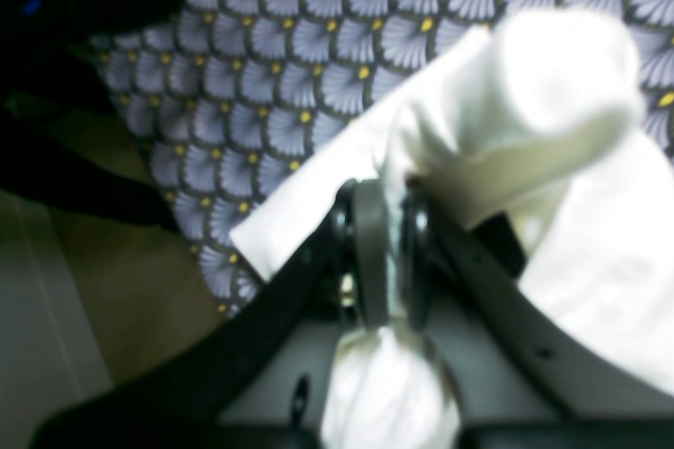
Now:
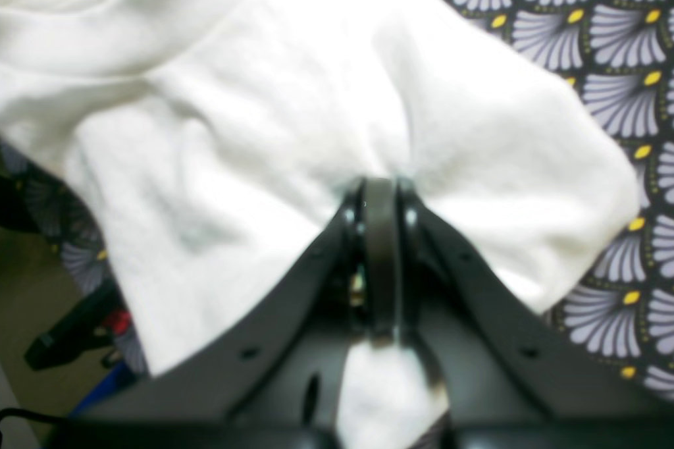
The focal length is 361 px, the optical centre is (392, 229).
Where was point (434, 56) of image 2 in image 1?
[666, 305]
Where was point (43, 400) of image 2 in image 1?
[136, 369]
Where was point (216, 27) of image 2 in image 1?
hidden
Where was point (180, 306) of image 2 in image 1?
out of view
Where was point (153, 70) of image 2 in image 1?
hidden
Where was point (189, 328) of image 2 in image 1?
out of view
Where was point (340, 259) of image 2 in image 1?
on the gripper
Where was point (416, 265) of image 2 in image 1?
on the gripper
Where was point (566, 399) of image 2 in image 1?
on the gripper
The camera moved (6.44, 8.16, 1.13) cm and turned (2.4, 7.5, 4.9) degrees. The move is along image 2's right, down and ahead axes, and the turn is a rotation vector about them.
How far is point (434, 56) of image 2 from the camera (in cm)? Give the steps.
In image 1: (666, 305)
Lens distortion: small
With the camera's turn undone = (666, 305) rotated by (-2.4, -7.5, -4.9) degrees = (605, 294)
Shift in y = 294 - 56 = 238 px
Pixels from centre = 294 - 229 = 65 px
Depth = (focal length · move down - pixels from centre · move ahead) / shift = (361 · 8.16 - 65 · 1.13) / 238 = (2945.76 - 73.45) / 238 = 2872.31 / 238 = 12.1 cm
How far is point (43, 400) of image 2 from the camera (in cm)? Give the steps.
In image 1: (136, 369)
Lens distortion: too large to triangulate
Depth ≈ 96.7 cm
